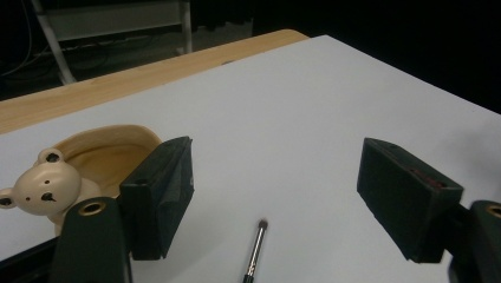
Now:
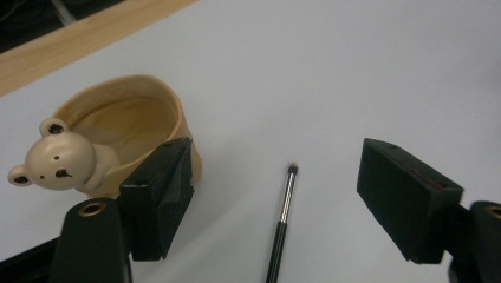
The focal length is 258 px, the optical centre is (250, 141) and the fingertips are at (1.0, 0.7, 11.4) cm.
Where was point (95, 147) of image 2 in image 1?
[82, 180]
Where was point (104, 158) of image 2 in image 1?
[87, 192]
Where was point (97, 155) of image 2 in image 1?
[82, 187]
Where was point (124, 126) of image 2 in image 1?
[108, 171]
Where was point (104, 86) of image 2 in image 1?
[100, 131]
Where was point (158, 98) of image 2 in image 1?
[146, 146]
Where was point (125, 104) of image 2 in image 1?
[115, 149]
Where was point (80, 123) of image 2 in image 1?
[70, 161]
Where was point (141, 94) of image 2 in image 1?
[131, 142]
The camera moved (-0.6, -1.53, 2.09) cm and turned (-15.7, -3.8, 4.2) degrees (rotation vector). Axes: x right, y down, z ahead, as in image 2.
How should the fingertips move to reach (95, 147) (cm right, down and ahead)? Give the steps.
Match in image 1: (82, 180)
Lens distortion: small
With the camera's turn undone = (82, 180) rotated by (15.7, 3.8, -4.2) degrees = (107, 120)
Disparity in y = 120 - 147 = -27 px
Pixels from centre = 120 - 141 = -21 px
Depth = (focal length * move down - pixels from centre * move ahead) / disparity = (258 * (-1.53) - (-21) * 2.09) / (-27) = (-394.74 - (-43.89)) / (-27) = -350.85 / (-27) = 13.0 cm
Right of the camera = (x - centre x) * depth / focal length = (95 - 250) * 13.0 / 258 = -7.8 cm
Down from the camera = (y - centre y) * depth / focal length = (147 - 141) * 13.0 / 258 = 0.3 cm
From the fingertips = (right, down, depth) - fingertips = (-7.8, 0.3, 13.0) - (1.0, 0.7, 11.4) = (-8.8, -0.4, 1.6) cm
Would the fingertips close on that exact spot? no
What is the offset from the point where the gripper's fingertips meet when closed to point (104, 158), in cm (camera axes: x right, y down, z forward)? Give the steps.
Match in image 1: (87, 192)
Lens distortion: small
With the camera's turn undone = (87, 192) rotated by (15.7, 3.8, -4.2) degrees = (115, 131)
Disparity in y = 131 - 158 = -27 px
Pixels from centre = 131 - 141 = -10 px
Depth = (focal length * move down - pixels from centre * move ahead) / disparity = (258 * (-1.53) - (-10) * 2.09) / (-27) = (-394.74 - (-20.9)) / (-27) = -373.84 / (-27) = 13.8 cm
Right of the camera = (x - centre x) * depth / focal length = (104 - 250) * 13.8 / 258 = -7.8 cm
Down from the camera = (y - centre y) * depth / focal length = (158 - 141) * 13.8 / 258 = 0.9 cm
From the fingertips = (right, down, depth) - fingertips = (-7.8, 0.9, 13.8) - (1.0, 0.7, 11.4) = (-8.8, 0.2, 2.4) cm
Would the fingertips close on that exact spot? no
